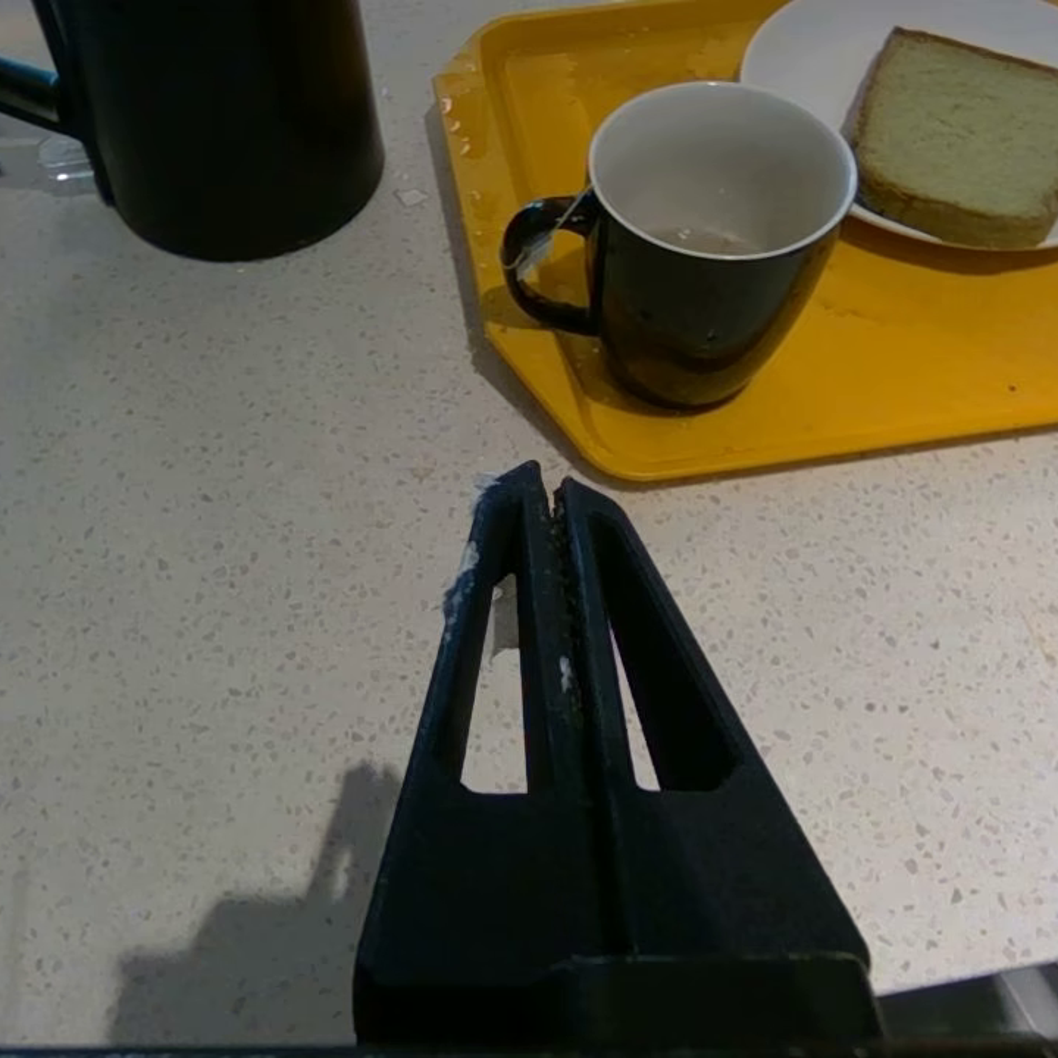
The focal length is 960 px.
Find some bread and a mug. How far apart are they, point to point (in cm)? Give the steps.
Bread: at (979, 119), depth ≈ 44.8 cm
Mug: at (704, 215), depth ≈ 38.3 cm
Offset in the image plane ≈ 16.2 cm
Depth offset = 44.8 - 38.3 = 6.5 cm
Distance = √(offset in the image plane² + depth offset²) = √(16.2² + 6.5²) = 17.5 cm
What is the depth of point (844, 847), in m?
0.307
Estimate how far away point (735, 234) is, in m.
0.383
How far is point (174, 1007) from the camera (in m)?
0.284
